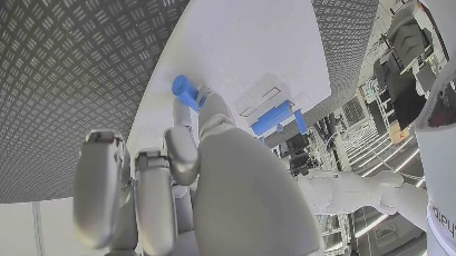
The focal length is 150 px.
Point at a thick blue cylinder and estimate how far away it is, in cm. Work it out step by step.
Position in the image: (181, 87)
Opposite edges: (181, 101), (194, 86)
Span in pixels = √((194 − 181)² + (101 − 86)²) = 20 px
Physical span ≈ 1.4 cm
Distance = focal length × physical span / span in pixels = 150 × 1.4 / 20 = 10.5 cm
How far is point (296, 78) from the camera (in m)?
0.18
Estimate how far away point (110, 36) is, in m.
0.07
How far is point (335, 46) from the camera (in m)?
0.14
